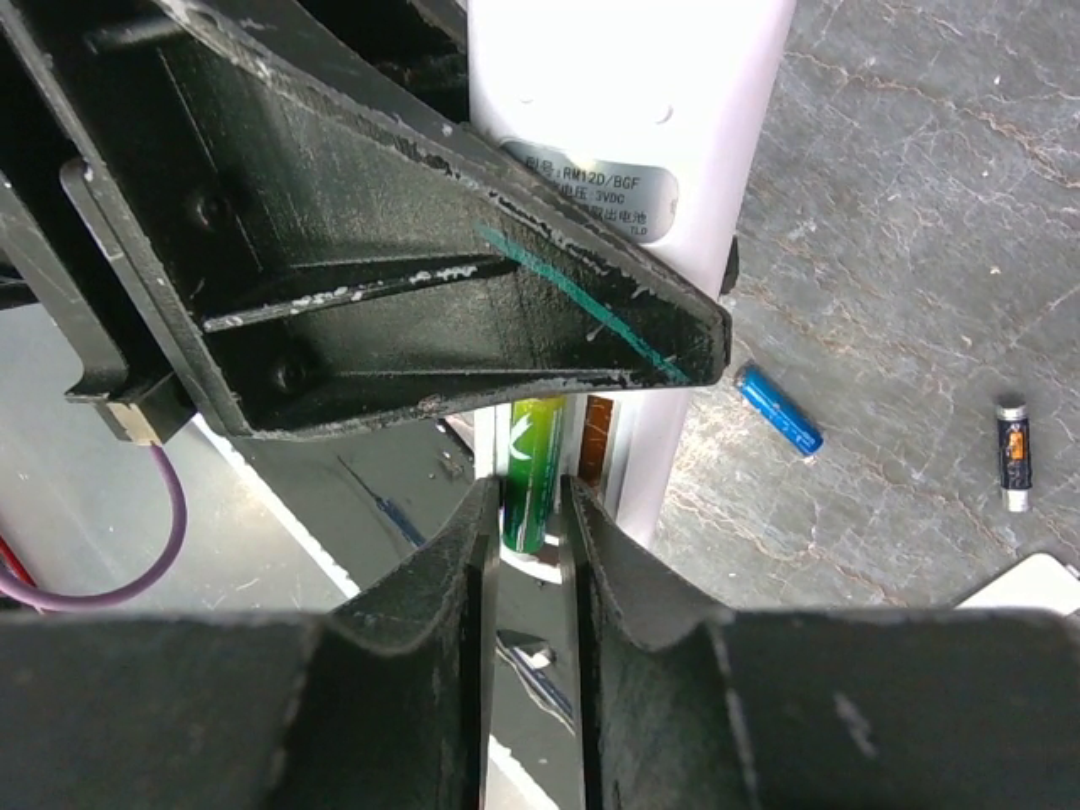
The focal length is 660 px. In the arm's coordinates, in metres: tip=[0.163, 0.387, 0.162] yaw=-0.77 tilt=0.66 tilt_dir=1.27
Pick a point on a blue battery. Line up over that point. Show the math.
Blue battery: at (773, 405)
Going straight down, the gripper lands at: (527, 486)
Gap right in the picture ≈ 0.056 m
Gap up in the picture ≈ -0.017 m, ignoring height (the point only appears above the landing spot because of the viewpoint)
Picture right, in the arm's axes = (cos(yaw), sin(yaw)) = (cos(-0.77), sin(-0.77)) = (0.718, -0.696)
Picture up, in the arm's axes = (-sin(yaw), cos(yaw)) = (0.696, 0.718)
Move = gap right · picture right + gap up · picture up = 0.056 · (0.718, -0.696) + (-0.017) · (0.696, 0.718) = (0.028, -0.051) m
Goal = tip + move = (0.163, 0.387) + (0.028, -0.051) = (0.191, 0.336) m
Distance to move = √(0.028² + (-0.051)²) = 0.058 m
Lined up to begin with (within 0.02 m)? 0.058 ≥ 0.02, so no
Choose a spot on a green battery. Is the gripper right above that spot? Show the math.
Green battery: at (537, 417)
Going straight down, the gripper lands at: (527, 486)
Gap right in the picture ≈ 0.007 m
Gap up in the picture ≈ 0.022 m
Picture right, in the arm's axes = (cos(yaw), sin(yaw)) = (cos(-0.77), sin(-0.77)) = (0.718, -0.696)
Picture up, in the arm's axes = (-sin(yaw), cos(yaw)) = (0.696, 0.718)
Move = gap right · picture right + gap up · picture up = 0.007 · (0.718, -0.696) + 0.022 · (0.696, 0.718) = (0.020, 0.011) m
Goal = tip + move = (0.163, 0.387) + (0.020, 0.011) = (0.183, 0.398) m
Distance to move = √(0.020² + 0.011²) = 0.023 m
Lined up (within 0.02 m)? 0.023 ≥ 0.02, so no
